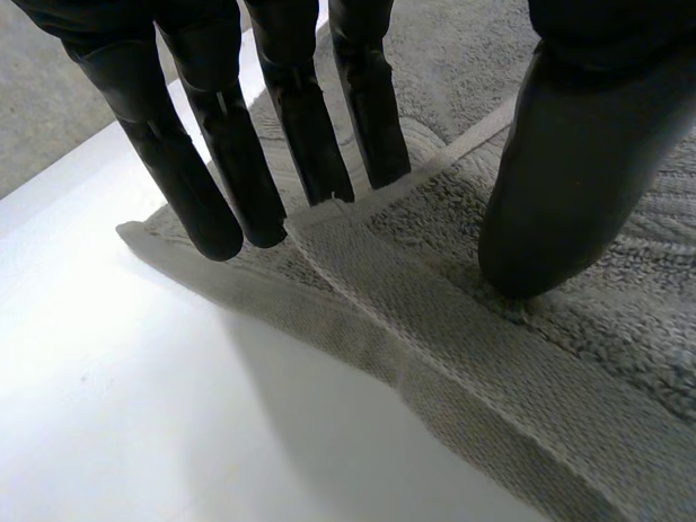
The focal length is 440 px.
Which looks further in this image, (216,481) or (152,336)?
(152,336)

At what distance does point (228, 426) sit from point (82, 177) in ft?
1.265

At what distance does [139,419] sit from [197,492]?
0.153ft

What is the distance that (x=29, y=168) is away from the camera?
1.761ft

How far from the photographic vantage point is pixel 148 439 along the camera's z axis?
0.162 m

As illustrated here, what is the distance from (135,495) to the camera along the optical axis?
14.8 centimetres

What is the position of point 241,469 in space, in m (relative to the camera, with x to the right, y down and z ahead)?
(-0.034, 0.066, 0.140)

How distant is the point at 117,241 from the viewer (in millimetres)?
289

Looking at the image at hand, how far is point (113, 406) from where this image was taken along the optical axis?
18.2cm

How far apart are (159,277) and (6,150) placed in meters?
0.438

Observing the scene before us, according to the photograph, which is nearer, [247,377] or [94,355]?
[247,377]

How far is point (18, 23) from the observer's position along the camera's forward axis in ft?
1.555

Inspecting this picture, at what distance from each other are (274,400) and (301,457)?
0.076ft

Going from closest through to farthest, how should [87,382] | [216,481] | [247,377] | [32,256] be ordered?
[216,481]
[247,377]
[87,382]
[32,256]

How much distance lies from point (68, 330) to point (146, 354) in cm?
7.7

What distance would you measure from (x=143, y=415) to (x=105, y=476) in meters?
0.023

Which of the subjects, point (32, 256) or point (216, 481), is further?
point (32, 256)

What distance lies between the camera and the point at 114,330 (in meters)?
0.219

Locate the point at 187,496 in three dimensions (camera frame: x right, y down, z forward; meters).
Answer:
(-0.051, 0.075, 0.140)

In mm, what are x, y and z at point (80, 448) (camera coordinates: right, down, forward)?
(-106, 74, 174)

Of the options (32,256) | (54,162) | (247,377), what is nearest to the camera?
(247,377)

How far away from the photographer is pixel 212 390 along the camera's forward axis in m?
0.165

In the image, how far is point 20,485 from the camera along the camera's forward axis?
17.4 cm
